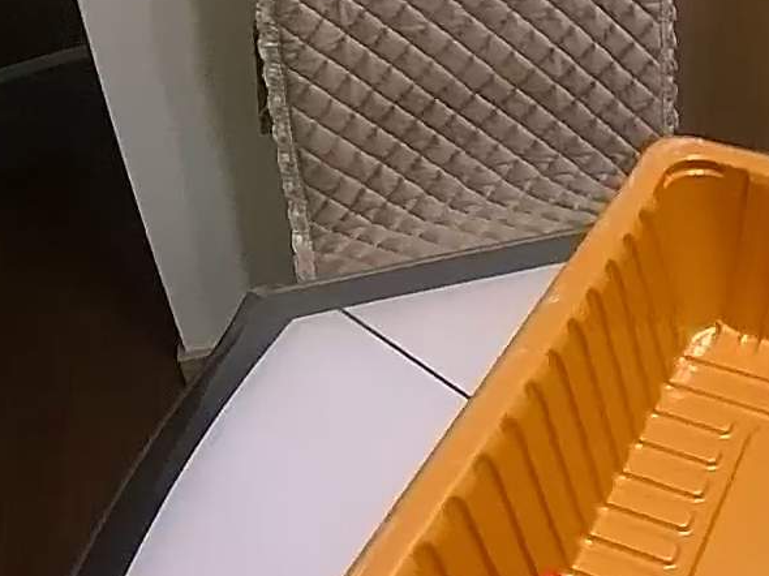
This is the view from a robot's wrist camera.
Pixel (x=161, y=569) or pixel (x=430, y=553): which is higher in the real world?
Pixel (x=430, y=553) is higher.
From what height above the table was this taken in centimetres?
It's 24.9 centimetres up.
